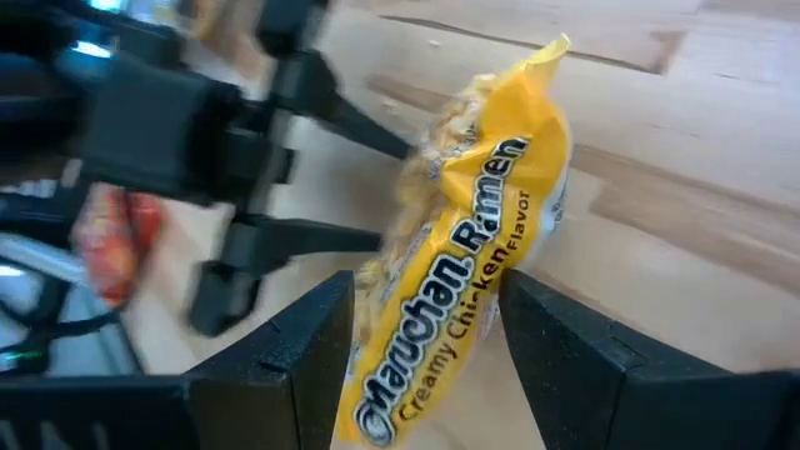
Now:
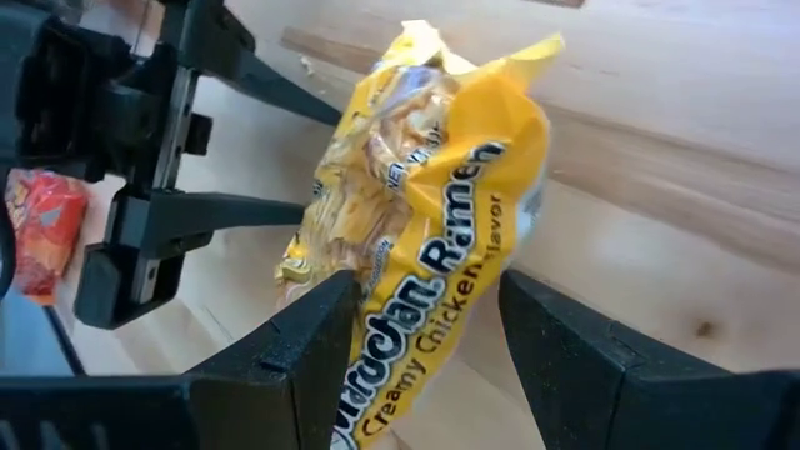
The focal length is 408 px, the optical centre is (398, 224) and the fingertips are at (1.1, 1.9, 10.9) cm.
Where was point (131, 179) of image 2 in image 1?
[241, 207]
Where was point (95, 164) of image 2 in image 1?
[210, 192]
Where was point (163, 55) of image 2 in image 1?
[272, 101]
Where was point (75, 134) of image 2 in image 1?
[207, 170]
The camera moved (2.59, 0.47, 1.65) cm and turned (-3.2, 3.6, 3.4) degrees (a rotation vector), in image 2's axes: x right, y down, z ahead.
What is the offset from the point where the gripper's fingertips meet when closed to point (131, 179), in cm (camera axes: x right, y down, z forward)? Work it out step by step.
In image 1: (241, 207)
Lens distortion: small
Without the rotation = (241, 207) rotated by (3.2, -3.6, -3.4) degrees = (209, 194)
Parallax in x = 209 - 131 = 78 px
Pixels from centre = 209 - 398 = -189 px
Depth = (focal length · move right - pixels from centre · move ahead) / parallax = (408 · 2.59 - (-189) · 1.65) / 78 = (1056.72 - (-311.85)) / 78 = 1368.57 / 78 = 17.5 cm
Right of the camera = (x - centre x) · depth / focal length = (131 - 398) · 17.5 / 408 = -11.5 cm
Down from the camera = (y - centre y) · depth / focal length = (179 - 224) · 17.5 / 408 = -1.9 cm
Offset = (right, down, depth) - fingertips = (-11.5, -1.9, 17.5) - (1.1, 1.9, 10.9) = (-12.6, -3.8, 6.6) cm
Between the fingers? no
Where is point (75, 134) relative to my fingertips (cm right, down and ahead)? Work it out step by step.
In image 1: (207, 170)
Lens distortion: small
Without the rotation = (207, 170) rotated by (3.2, -3.6, -3.4) degrees = (169, 157)
Parallax in x = 169 - 75 = 94 px
Pixels from centre = 169 - 398 = -229 px
Depth = (focal length · move right - pixels from centre · move ahead) / parallax = (408 · 2.59 - (-229) · 1.65) / 94 = (1056.72 - (-377.85)) / 94 = 1434.57 / 94 = 15.3 cm
Right of the camera ≈ -12.3 cm
Down from the camera ≈ -3.4 cm
Offset = (right, down, depth) - fingertips = (-12.3, -3.4, 15.3) - (1.1, 1.9, 10.9) = (-13.4, -5.3, 4.4) cm
Between the fingers? no
